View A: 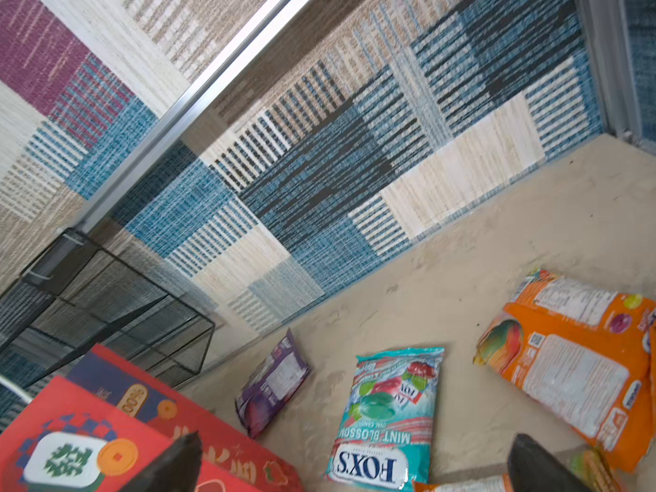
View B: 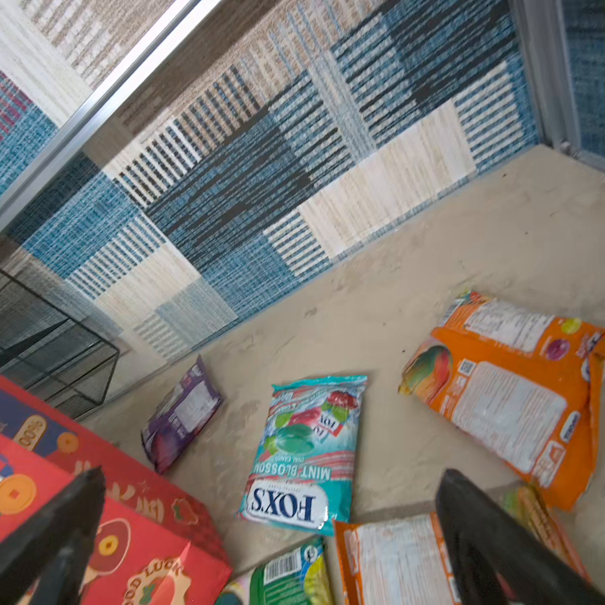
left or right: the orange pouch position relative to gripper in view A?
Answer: Right.
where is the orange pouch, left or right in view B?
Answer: Right.
